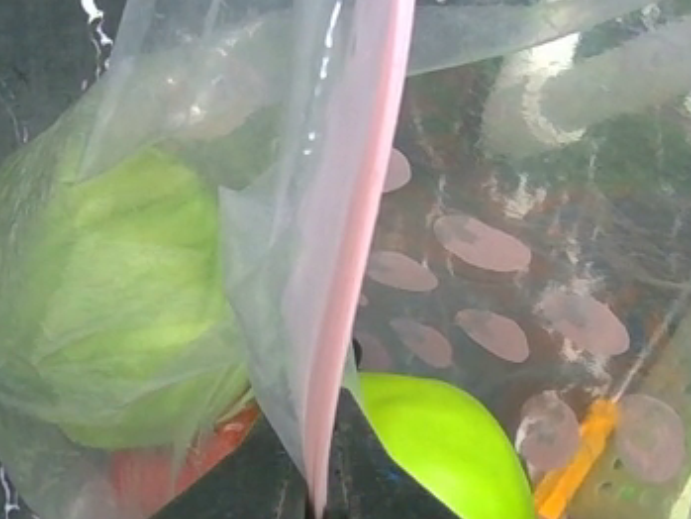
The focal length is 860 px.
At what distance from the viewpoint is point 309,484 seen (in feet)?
0.323

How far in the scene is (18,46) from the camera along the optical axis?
0.331 metres

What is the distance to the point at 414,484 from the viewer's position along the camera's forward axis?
0.097 metres

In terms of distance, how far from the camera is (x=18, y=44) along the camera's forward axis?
1.085ft

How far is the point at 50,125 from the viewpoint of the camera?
0.332 meters

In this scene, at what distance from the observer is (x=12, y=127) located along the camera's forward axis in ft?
1.072

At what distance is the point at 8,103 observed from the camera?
327mm

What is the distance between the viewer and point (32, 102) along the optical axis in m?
0.330
